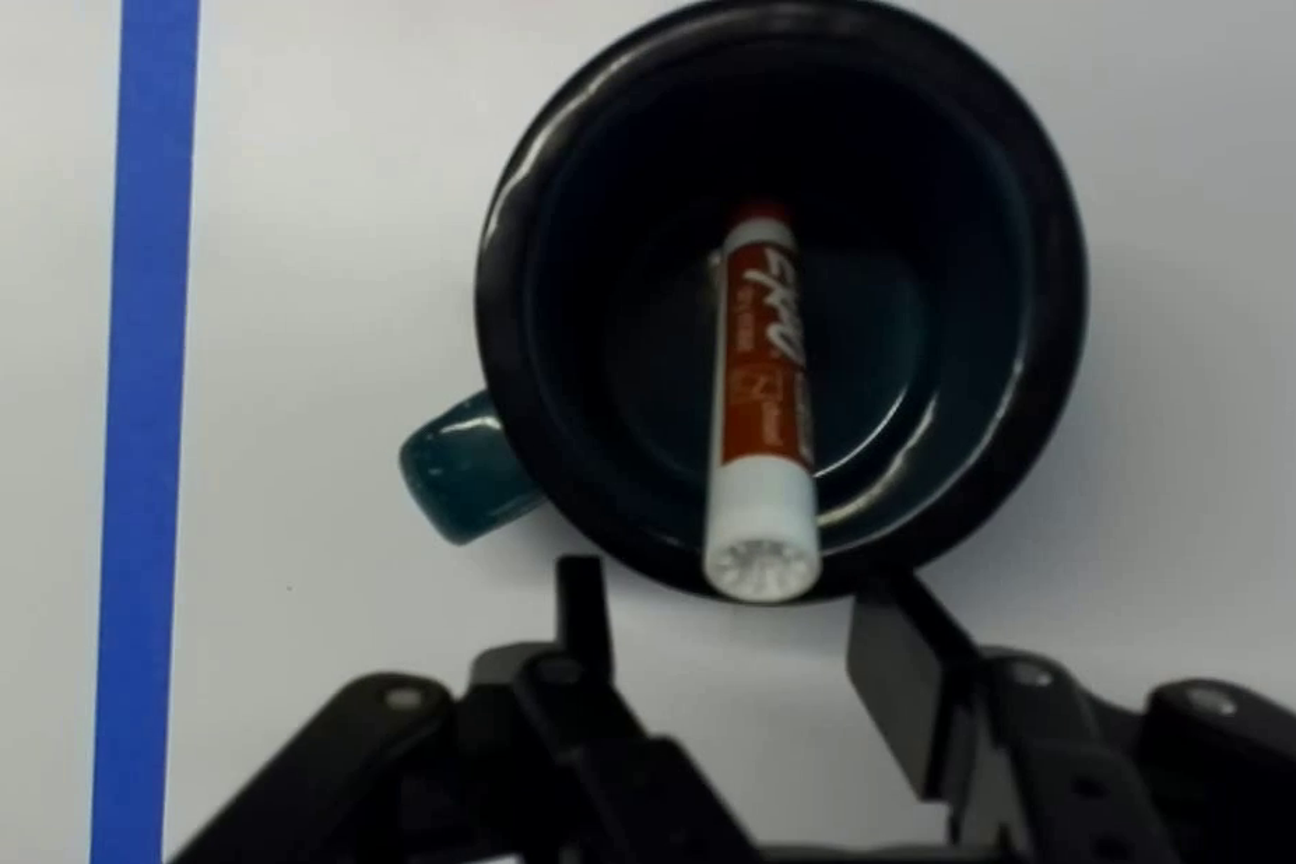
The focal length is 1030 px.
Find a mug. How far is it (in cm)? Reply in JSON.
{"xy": [821, 106], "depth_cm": 18.9}
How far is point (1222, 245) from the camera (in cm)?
24.2
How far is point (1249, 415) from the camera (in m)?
0.244
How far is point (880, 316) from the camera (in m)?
0.240
